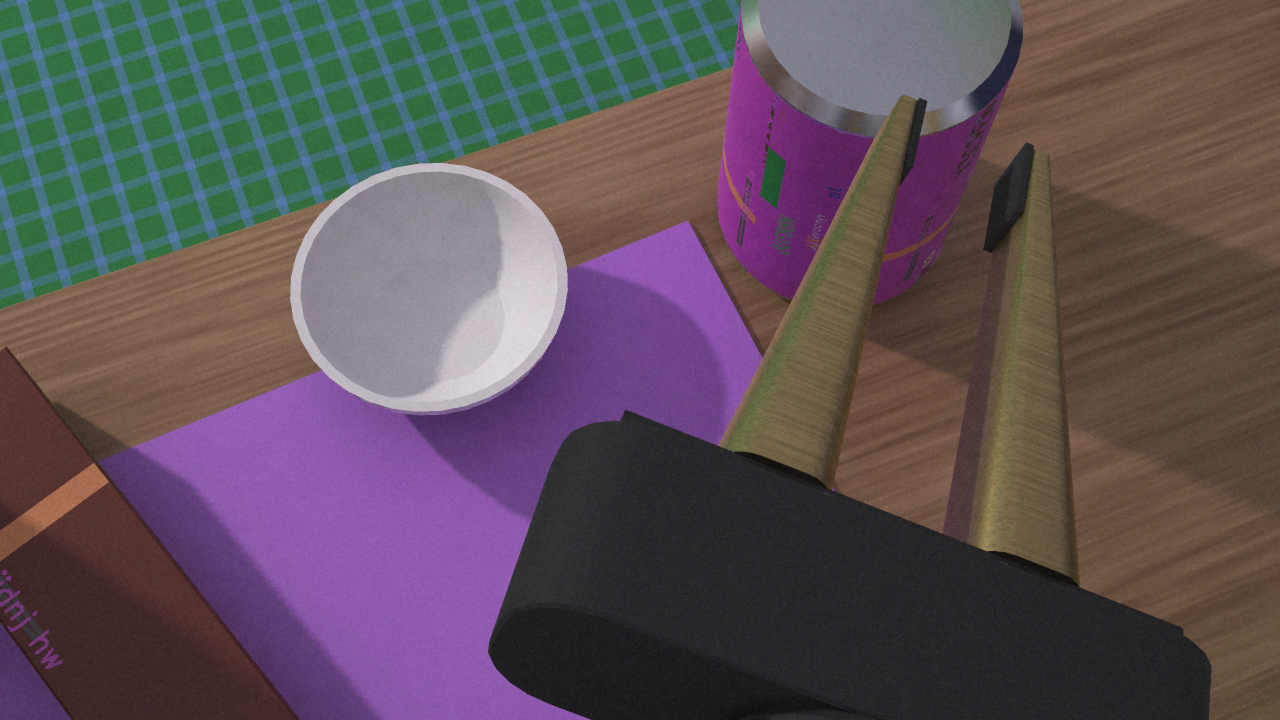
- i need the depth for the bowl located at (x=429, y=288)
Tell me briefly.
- 51.3 centimetres or so.
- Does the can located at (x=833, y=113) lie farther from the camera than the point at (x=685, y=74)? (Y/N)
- N
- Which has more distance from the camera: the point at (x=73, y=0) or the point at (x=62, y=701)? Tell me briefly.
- Farther: the point at (x=73, y=0)
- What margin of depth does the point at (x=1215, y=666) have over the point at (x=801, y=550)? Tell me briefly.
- Around 19.9 centimetres, I think.
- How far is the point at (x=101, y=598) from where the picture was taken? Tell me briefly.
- Looks like 44.1 centimetres.
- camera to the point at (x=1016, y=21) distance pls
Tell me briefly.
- Roughly 43.3 centimetres.
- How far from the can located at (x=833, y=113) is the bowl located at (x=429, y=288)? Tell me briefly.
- approx 15.2 centimetres
